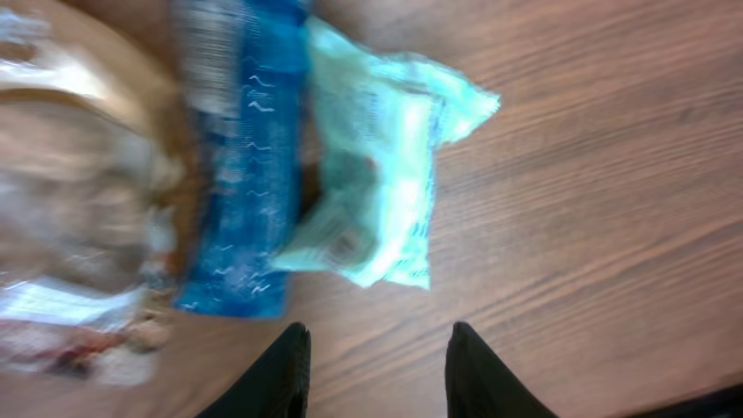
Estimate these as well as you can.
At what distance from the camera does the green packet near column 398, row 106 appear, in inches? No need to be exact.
6 inches
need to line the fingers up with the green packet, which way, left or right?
right
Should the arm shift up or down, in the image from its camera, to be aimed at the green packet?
up
